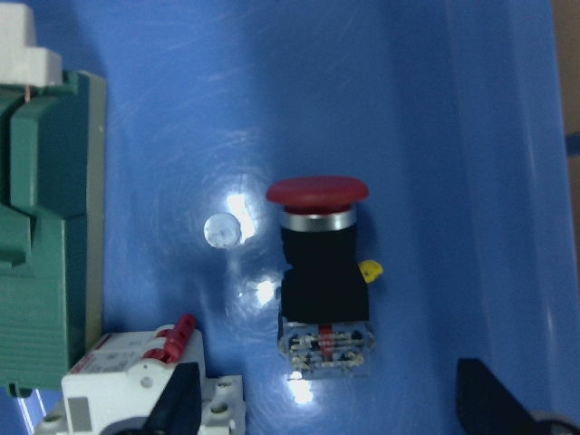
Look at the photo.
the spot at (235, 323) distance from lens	7.0 in
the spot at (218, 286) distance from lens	6.9 in
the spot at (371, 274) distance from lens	6.7 in
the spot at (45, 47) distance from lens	6.3 in
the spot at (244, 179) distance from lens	6.6 in
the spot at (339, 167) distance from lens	6.7 in
